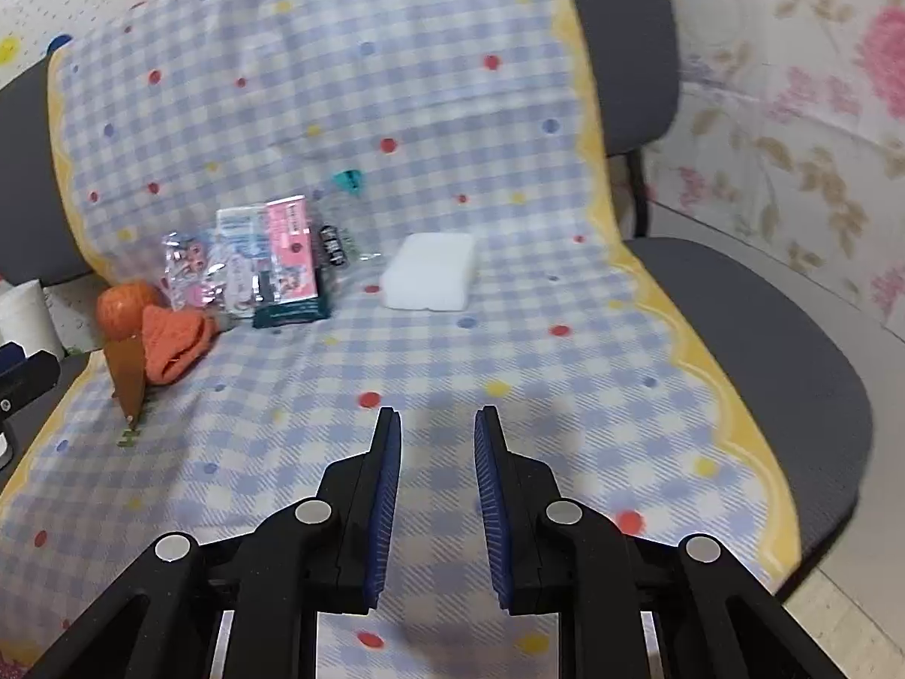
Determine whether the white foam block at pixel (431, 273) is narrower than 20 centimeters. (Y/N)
Y.
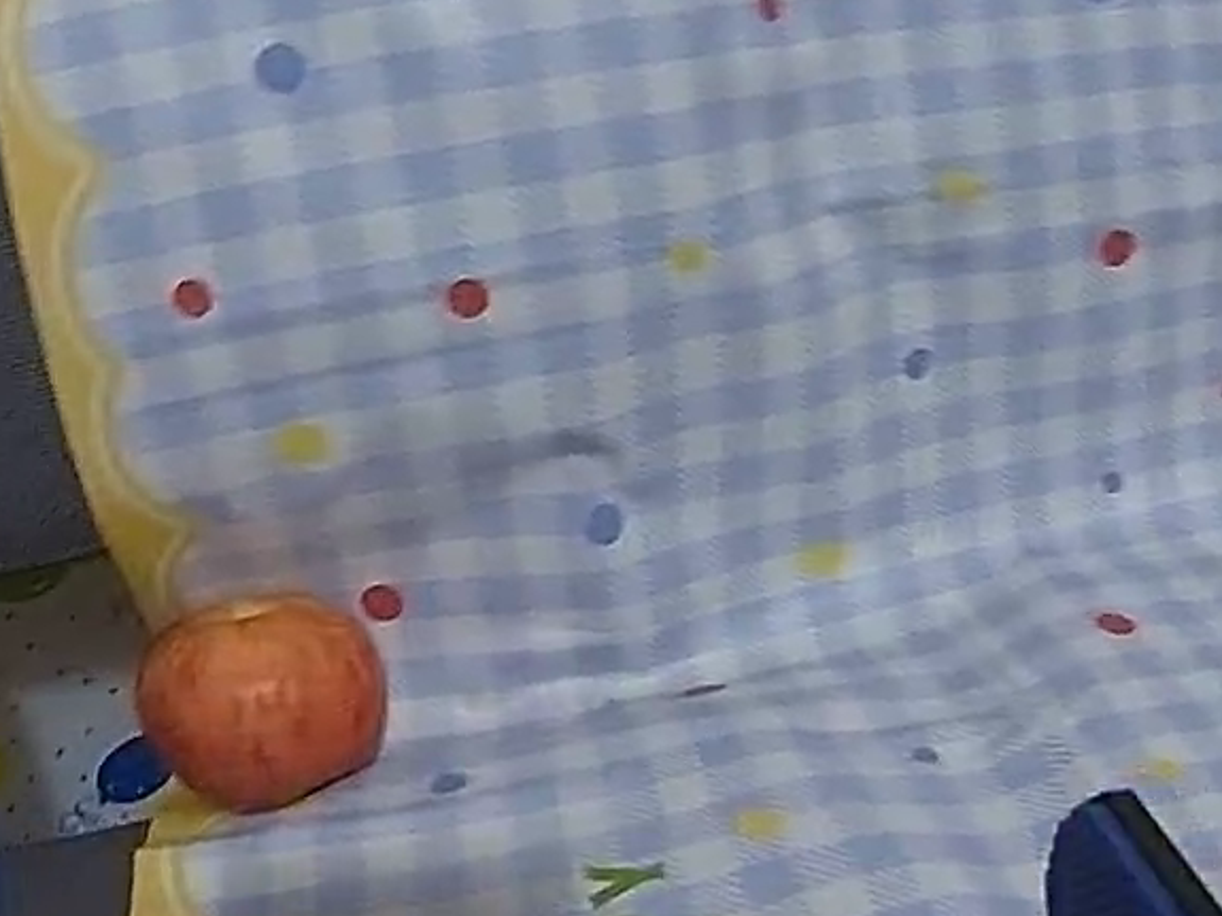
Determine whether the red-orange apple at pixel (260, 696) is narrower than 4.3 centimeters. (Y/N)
N.
